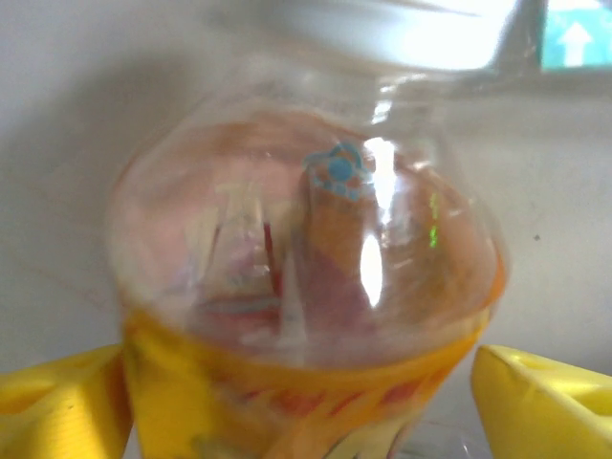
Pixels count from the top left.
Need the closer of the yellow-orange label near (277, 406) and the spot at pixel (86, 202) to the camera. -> yellow-orange label near (277, 406)
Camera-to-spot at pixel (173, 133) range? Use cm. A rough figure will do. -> 9
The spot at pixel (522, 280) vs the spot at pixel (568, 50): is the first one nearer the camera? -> No.
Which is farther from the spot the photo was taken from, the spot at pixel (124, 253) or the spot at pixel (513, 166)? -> spot at pixel (124, 253)
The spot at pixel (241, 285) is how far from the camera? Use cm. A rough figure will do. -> 9
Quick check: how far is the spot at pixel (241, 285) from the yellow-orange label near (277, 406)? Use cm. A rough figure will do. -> 3
